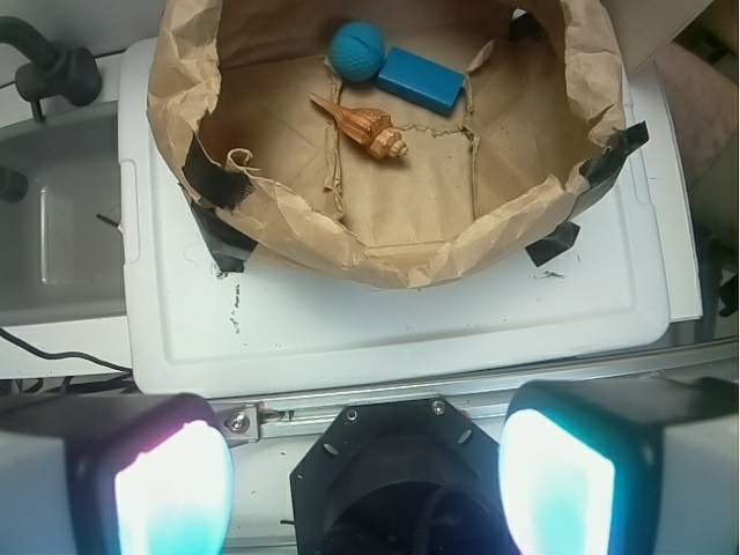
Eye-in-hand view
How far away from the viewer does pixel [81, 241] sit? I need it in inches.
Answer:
14.0 in
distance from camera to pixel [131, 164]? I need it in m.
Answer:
0.286 m
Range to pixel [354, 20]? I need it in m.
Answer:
0.278 m
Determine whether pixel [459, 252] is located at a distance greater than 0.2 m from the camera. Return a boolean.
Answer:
false
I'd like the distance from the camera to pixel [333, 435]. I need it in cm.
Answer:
25.6 cm
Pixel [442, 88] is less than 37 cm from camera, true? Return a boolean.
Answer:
true
